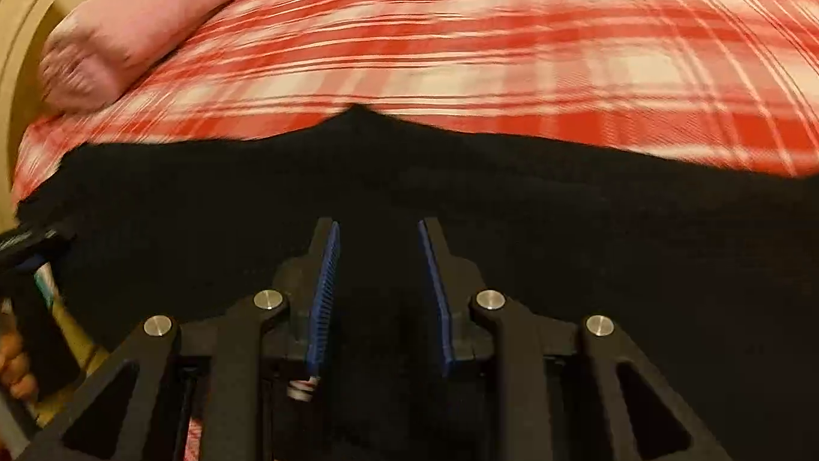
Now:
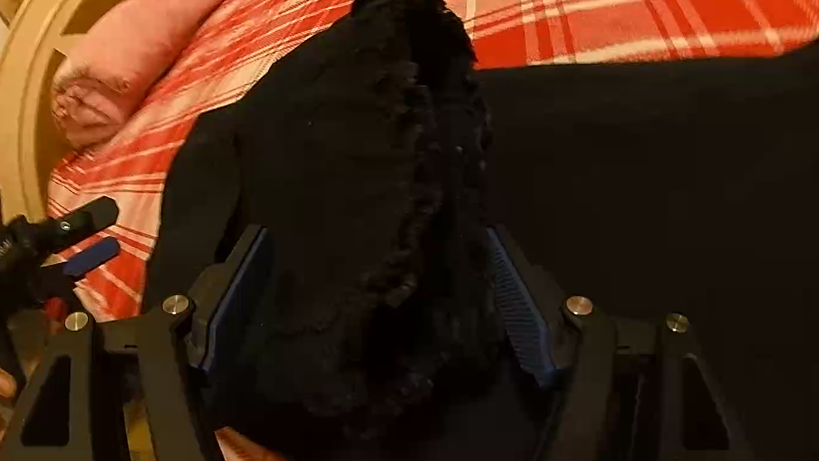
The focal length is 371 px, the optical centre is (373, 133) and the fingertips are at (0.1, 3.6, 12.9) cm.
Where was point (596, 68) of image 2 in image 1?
[661, 161]
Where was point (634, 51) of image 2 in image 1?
[690, 154]
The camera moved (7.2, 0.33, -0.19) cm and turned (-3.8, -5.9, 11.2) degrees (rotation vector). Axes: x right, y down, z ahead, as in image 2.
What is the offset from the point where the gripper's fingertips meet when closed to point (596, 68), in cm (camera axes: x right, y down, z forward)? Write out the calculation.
Match in image 1: (661, 161)
Lens distortion: too large to triangulate
Depth ≈ 13.2 cm
Right of the camera ≈ 9.2 cm
Down from the camera ≈ -2.7 cm
From the fingertips = (right, down, depth) - fingertips = (9.2, -2.7, 13.2) - (0.1, 3.6, 12.9) = (9.1, -6.3, 0.3) cm
Between the fingers? no
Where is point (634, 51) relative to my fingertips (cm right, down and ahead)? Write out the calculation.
Match in image 1: (690, 154)
Lens distortion: too large to triangulate
Depth ≈ 13.2 cm
Right of the camera ≈ 11.6 cm
Down from the camera ≈ -3.6 cm
From the fingertips = (right, down, depth) - fingertips = (11.6, -3.6, 13.2) - (0.1, 3.6, 12.9) = (11.5, -7.2, 0.3) cm
Between the fingers? no
